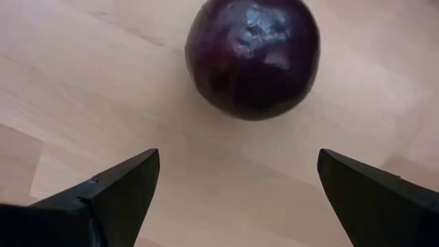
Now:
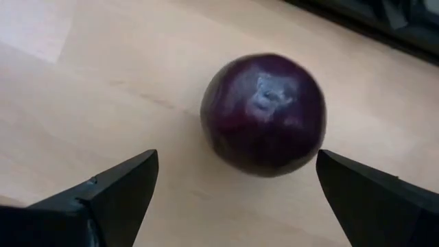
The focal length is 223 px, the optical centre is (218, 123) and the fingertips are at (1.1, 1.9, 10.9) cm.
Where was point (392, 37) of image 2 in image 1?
out of view
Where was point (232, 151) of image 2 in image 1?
[212, 92]
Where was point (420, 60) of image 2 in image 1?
out of view
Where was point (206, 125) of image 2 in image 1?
[190, 64]
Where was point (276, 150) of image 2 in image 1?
[257, 90]
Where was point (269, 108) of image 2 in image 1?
[251, 43]
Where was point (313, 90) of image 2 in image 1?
[306, 25]
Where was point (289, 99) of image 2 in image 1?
[275, 33]
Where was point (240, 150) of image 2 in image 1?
[220, 89]
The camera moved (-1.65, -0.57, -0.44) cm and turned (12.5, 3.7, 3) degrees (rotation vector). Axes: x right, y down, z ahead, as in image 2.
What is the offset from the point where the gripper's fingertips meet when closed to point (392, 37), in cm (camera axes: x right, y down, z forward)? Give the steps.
Match in image 1: out of view, so can't triangulate
Estimated depth ≈ 14.8 cm
Right of the camera ≈ 11.7 cm
Down from the camera ≈ -5.8 cm
Offset = (right, down, depth) - fingertips = (11.7, -5.8, 14.8) - (1.1, 1.9, 10.9) = (10.6, -7.7, 3.9) cm
Between the fingers? no
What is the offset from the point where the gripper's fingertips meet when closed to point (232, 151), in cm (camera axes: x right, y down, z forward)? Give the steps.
Match in image 1: (212, 92)
Lens distortion: small
With the camera's turn undone = (212, 92) rotated by (-12.5, -3.7, -3) degrees = (197, 142)
Parallax in x = 197 - 232 = -35 px
Pixels from centre = 197 - 218 = -21 px
Depth = (focal length * move right - pixels from centre * move ahead) / parallax = (223 * (-1.65) - (-21) * (-0.44)) / (-35) = (-367.95 - 9.24) / (-35) = -377.19 / (-35) = 10.8 cm
Right of the camera = (x - centre x) * depth / focal length = (232 - 218) * 10.8 / 223 = 0.7 cm
Down from the camera = (y - centre y) * depth / focal length = (151 - 123) * 10.8 / 223 = 1.4 cm
Offset = (right, down, depth) - fingertips = (0.7, 1.4, 10.8) - (1.1, 1.9, 10.9) = (-0.4, -0.5, -0.1) cm
Between the fingers? yes
